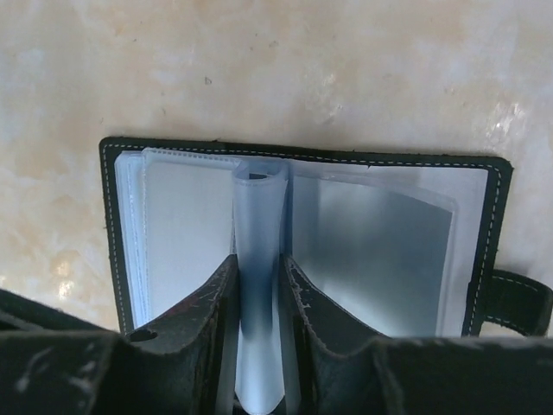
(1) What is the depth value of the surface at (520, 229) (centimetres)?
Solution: approximately 13.1 cm
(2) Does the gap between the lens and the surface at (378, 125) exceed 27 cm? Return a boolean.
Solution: false
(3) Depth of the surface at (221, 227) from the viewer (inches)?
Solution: approximately 5.9 in
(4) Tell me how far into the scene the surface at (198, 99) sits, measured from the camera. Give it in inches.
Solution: approximately 5.7 in
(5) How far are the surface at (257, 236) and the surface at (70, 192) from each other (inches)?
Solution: approximately 4.1 in
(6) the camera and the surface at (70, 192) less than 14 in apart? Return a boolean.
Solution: true
